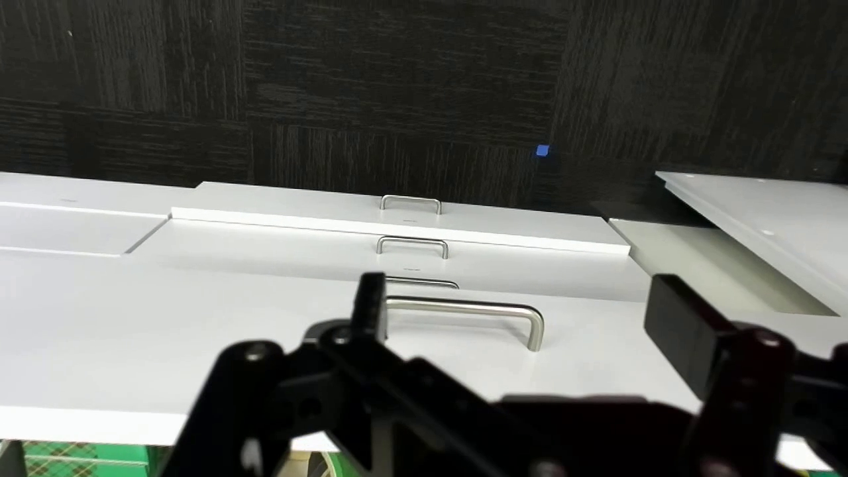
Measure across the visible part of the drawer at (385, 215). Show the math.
True size ≈ 78.3 cm
Edges: (184, 199), (617, 234)
Size in the image = √((617 - 184)² + (234 - 199)²) = 434 px
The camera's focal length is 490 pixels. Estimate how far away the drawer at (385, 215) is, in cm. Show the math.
Distance = focal length · true size / size in the image = 490 · 78.3 / 434 = 88.4 cm
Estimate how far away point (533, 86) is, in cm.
101.0
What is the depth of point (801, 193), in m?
1.037
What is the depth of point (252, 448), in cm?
8.1
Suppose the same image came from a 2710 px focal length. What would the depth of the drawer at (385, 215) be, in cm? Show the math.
Distance = focal length · true size / size in the image = 2710 · 78.3 / 434 = 488.9 cm
